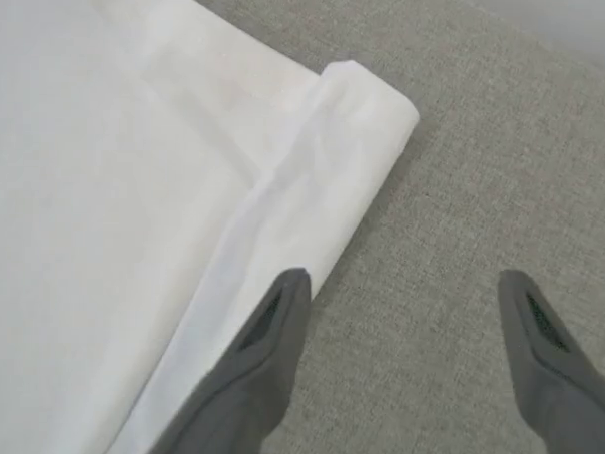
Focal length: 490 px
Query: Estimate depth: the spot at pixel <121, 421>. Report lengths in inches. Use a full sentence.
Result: The camera is separated from the spot at pixel <121, 421> by 6.6 inches.
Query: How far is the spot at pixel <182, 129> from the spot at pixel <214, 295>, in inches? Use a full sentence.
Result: The estimated distance from the spot at pixel <214, 295> to the spot at pixel <182, 129> is 2.6 inches.
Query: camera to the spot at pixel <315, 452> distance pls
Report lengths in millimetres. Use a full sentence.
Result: In this image, the depth of the spot at pixel <315, 452> is roughly 163 millimetres.
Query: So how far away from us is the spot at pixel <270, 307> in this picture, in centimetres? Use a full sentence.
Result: In camera coordinates, the spot at pixel <270, 307> has a depth of 10.1 centimetres.
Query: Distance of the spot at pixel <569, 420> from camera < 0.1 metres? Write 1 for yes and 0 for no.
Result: 1
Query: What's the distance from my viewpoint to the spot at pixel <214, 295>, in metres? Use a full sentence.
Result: The z-distance from the camera to the spot at pixel <214, 295> is 0.174 metres.
